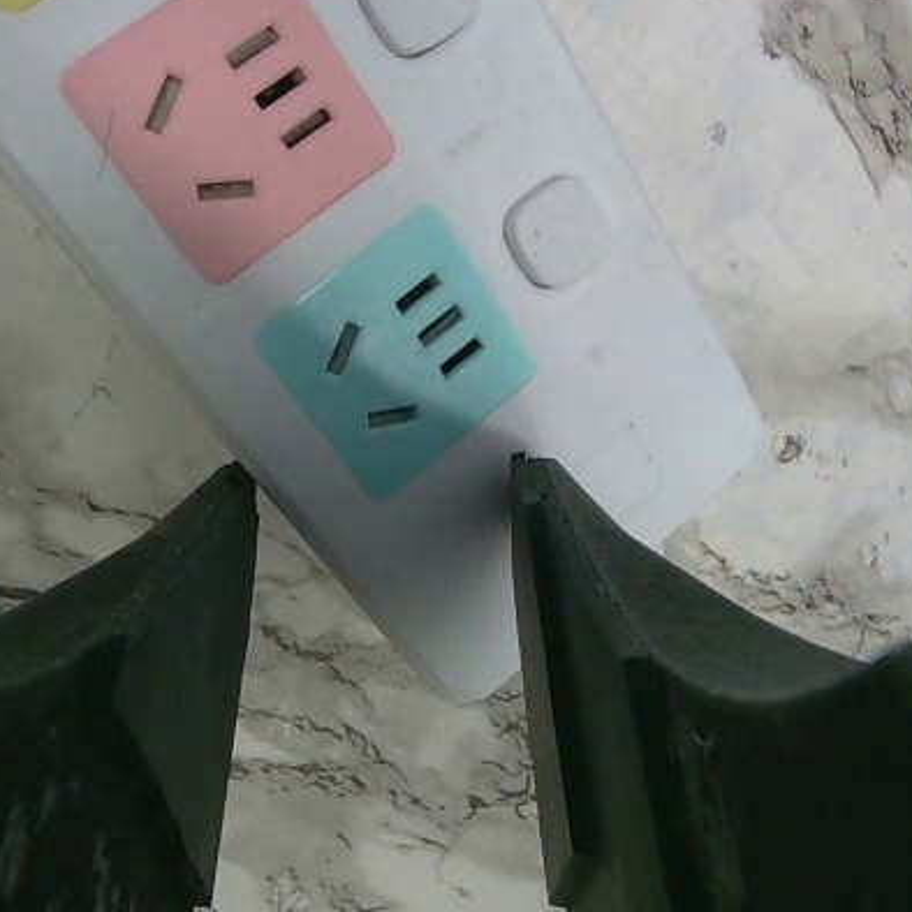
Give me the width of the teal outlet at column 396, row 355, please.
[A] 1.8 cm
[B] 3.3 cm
B
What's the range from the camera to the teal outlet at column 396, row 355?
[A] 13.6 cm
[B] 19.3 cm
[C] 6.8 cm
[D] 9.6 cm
A
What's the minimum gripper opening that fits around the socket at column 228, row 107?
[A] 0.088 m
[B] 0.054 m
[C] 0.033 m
C
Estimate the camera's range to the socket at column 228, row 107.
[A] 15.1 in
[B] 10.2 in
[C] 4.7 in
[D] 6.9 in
C
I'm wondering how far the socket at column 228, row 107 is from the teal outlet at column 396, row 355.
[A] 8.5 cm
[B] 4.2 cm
B
